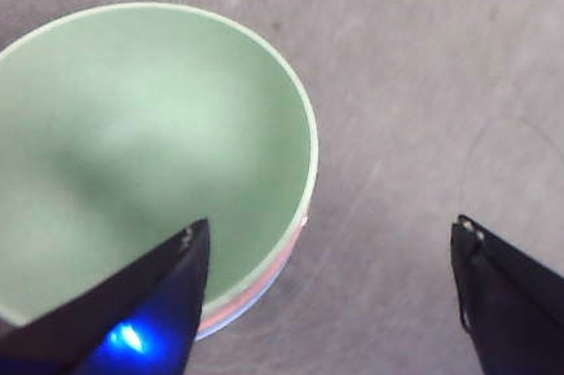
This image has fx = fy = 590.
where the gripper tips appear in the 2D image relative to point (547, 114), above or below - below
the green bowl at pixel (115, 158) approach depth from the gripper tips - 6in
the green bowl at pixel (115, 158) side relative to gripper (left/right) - left
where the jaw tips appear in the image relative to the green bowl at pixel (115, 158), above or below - below
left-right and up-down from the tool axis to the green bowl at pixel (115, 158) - 4in to the left, 2in down
